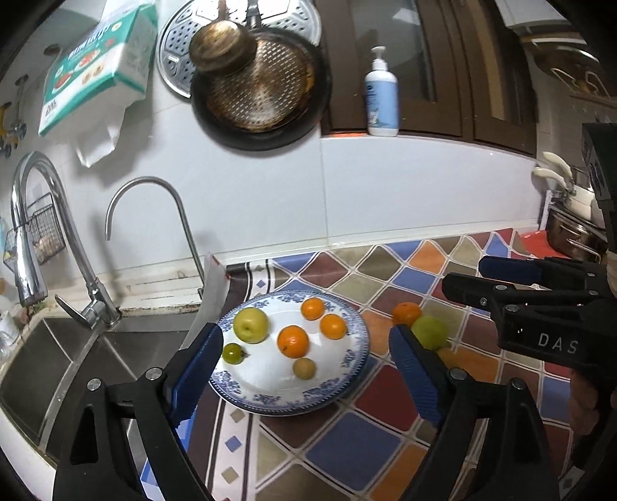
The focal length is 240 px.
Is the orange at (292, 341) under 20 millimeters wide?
Nope.

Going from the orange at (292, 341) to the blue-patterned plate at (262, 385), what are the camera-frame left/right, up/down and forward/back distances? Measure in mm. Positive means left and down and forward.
[35, 49, -21]

